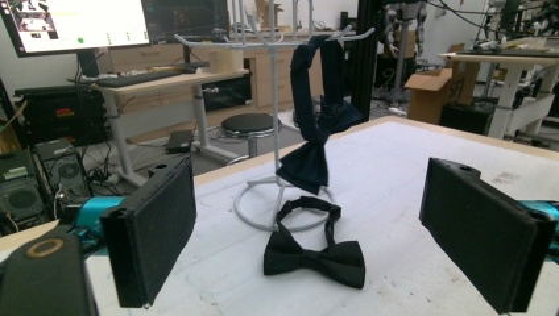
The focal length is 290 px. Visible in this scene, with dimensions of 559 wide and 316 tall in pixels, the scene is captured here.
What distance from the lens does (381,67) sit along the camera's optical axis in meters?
3.620

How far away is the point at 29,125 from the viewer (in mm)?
2211

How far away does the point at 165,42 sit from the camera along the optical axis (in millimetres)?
1733

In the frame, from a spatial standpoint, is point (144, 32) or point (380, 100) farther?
point (380, 100)

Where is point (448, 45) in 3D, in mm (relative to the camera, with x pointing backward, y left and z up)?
(-4475, -2666, 1775)

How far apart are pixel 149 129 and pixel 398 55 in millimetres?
2985

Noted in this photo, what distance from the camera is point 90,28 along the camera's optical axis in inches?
54.30

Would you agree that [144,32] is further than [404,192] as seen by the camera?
Yes

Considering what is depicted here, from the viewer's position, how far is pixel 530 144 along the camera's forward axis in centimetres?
216.1

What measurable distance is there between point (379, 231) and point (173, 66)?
1.698m

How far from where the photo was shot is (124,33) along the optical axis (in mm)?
1510

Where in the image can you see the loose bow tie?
[314,257]

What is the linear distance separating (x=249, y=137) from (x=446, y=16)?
4440mm

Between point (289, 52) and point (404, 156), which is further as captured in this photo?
point (289, 52)

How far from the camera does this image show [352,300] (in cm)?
24.9

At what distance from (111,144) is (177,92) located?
74.7 centimetres

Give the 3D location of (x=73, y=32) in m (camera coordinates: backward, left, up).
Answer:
(-1.331, 0.969, 0.590)

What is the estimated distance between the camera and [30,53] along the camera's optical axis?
4.045ft
